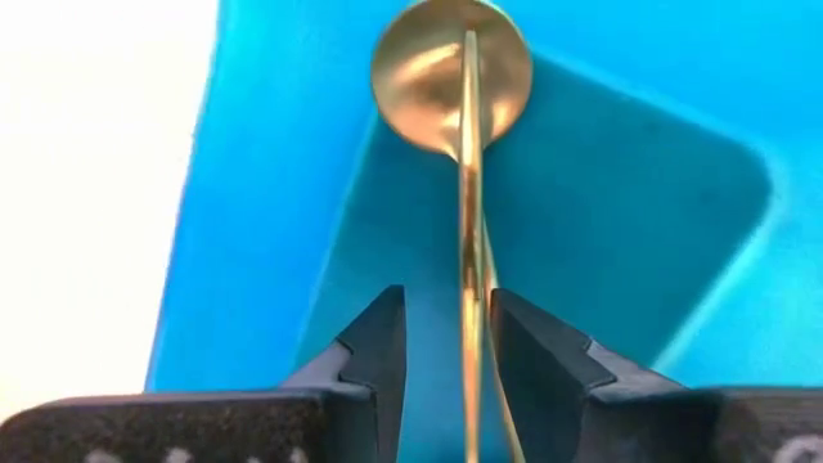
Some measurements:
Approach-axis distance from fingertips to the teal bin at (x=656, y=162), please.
0.5 inches.
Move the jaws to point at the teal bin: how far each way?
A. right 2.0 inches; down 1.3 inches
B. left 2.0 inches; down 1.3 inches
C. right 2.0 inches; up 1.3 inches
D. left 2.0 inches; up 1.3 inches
C.
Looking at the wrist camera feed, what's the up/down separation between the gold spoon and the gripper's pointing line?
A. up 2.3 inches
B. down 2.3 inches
A.
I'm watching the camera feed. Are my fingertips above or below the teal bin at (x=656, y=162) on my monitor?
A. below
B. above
A.
